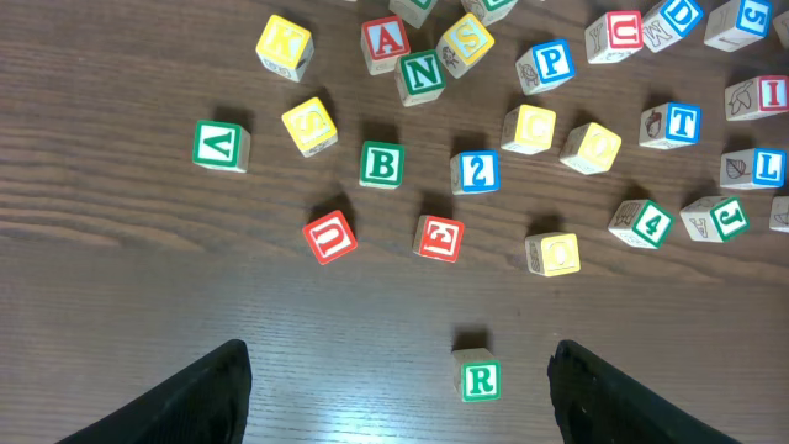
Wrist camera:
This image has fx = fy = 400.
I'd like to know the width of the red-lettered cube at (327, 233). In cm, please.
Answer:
It's about 3.1 centimetres across.
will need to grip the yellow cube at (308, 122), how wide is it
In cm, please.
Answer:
The yellow cube at (308, 122): about 3.0 centimetres.
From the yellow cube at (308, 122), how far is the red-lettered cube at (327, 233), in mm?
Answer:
Roughly 80 millimetres in a straight line.
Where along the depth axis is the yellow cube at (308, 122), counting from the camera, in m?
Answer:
0.284 metres or so.
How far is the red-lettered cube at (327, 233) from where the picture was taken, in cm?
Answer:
Depth: 28.6 centimetres.
